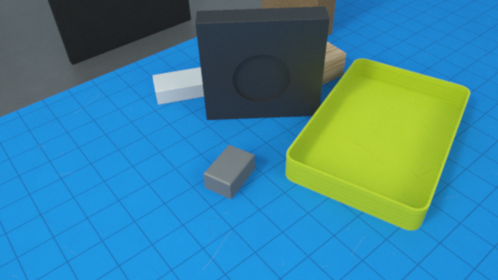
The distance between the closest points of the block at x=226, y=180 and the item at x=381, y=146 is 1 inch.
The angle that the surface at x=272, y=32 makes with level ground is 90°.
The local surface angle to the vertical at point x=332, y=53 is 89°.
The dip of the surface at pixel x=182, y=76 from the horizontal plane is 0°.
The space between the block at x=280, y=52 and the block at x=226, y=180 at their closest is 2 inches.
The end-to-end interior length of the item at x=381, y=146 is 6 inches.
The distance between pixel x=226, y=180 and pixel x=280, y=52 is 4 inches.
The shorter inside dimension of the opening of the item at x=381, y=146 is 4 inches.
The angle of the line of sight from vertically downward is 47°.
